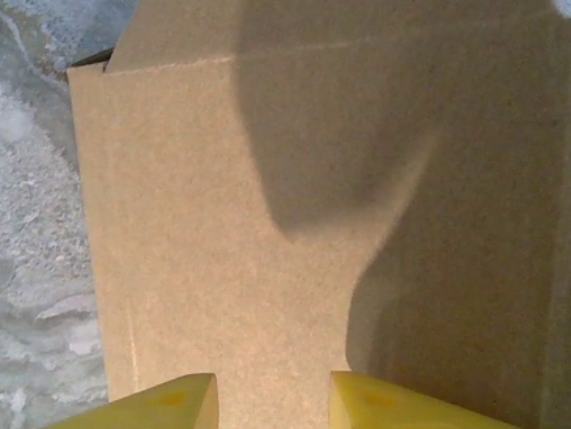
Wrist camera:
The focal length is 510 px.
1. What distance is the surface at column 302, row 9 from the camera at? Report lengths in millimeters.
About 101 mm.
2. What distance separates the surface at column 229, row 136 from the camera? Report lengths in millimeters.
Depth: 118 mm.
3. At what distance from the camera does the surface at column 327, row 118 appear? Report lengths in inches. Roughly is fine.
4 in from the camera.
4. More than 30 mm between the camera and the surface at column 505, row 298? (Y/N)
Y
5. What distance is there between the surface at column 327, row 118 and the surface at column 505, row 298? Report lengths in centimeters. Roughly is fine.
The distance is about 4 cm.
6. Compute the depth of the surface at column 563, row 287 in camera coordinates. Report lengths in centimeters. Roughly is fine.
Roughly 7 cm.
